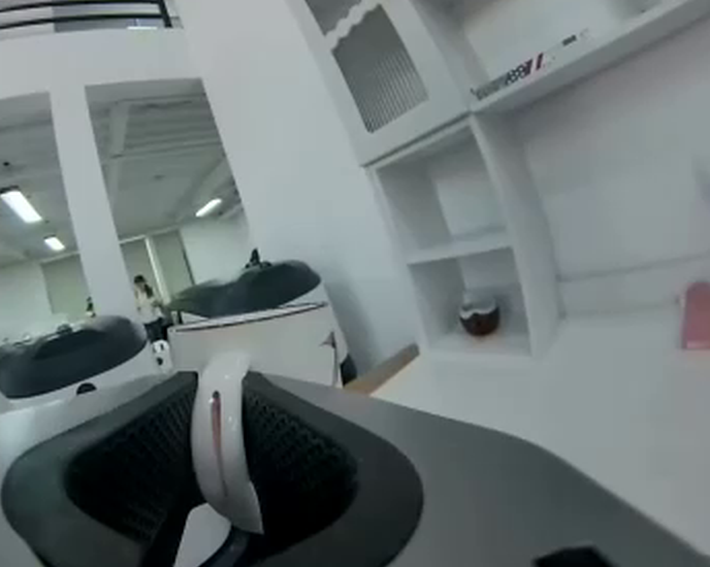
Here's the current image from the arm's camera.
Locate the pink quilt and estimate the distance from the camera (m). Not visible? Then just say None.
None
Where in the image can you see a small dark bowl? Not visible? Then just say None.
(477, 322)
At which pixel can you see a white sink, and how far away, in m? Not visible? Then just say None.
None
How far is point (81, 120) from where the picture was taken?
1.090 m
